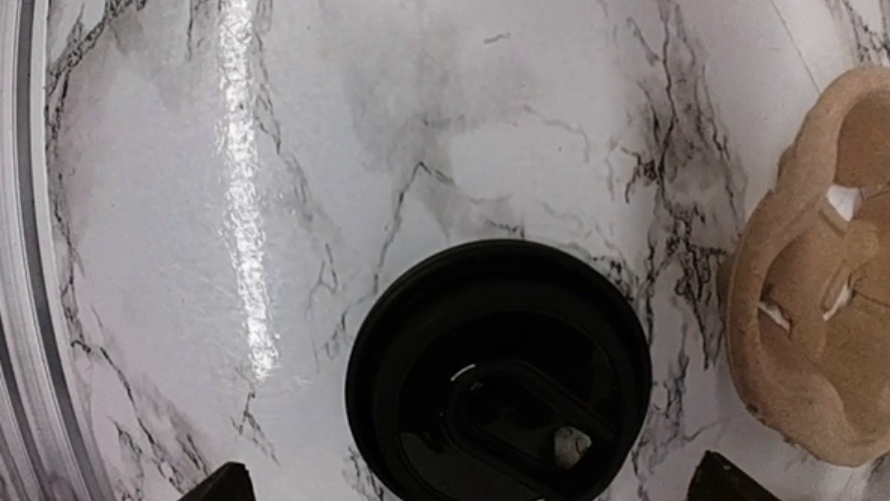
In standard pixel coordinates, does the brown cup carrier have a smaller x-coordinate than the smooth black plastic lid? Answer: no
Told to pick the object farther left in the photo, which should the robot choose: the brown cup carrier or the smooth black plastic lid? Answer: the smooth black plastic lid
